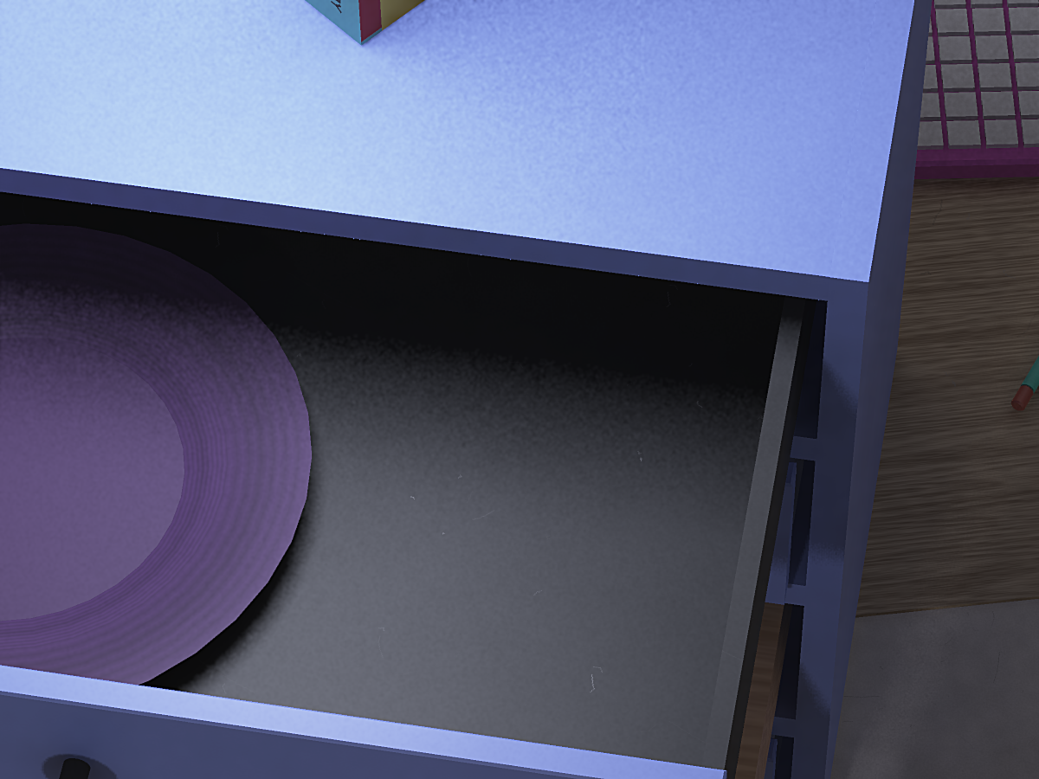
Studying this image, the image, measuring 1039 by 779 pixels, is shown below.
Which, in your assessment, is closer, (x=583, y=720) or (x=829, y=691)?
(x=583, y=720)

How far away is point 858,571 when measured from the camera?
1.95m

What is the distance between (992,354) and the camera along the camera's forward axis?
209.3 centimetres

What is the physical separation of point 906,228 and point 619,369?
0.32 metres

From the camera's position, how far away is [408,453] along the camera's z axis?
165.8cm

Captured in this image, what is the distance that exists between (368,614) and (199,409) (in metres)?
0.11

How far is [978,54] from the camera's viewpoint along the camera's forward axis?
2187mm

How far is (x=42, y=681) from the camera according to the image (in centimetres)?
149.8

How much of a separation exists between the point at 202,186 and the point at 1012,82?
2.249ft

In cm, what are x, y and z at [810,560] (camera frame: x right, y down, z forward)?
(11.9, 7.0, 173.0)

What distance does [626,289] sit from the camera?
1705 mm

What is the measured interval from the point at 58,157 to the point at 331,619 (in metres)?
0.20

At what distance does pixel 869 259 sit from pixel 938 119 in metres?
0.59

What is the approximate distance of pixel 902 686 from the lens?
1.98 metres

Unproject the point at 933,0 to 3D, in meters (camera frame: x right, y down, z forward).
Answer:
(0.216, -0.203, 2.213)

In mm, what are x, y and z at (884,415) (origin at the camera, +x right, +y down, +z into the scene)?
(174, 12, 2027)

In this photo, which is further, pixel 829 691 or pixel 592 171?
pixel 829 691

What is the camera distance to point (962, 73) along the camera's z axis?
2179 millimetres

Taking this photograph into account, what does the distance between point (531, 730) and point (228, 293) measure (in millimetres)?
230

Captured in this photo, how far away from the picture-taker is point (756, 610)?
1563 millimetres

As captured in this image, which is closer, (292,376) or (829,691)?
(292,376)
